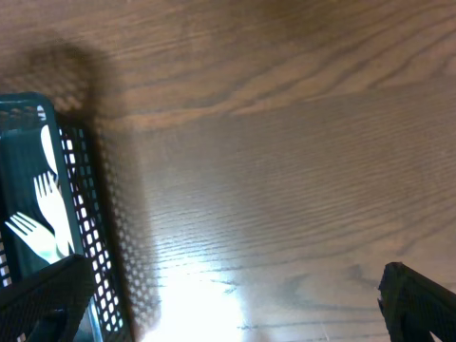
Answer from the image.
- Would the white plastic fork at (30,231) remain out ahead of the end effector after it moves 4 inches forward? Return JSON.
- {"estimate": true}
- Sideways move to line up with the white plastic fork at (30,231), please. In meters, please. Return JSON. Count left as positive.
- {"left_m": 0.210}
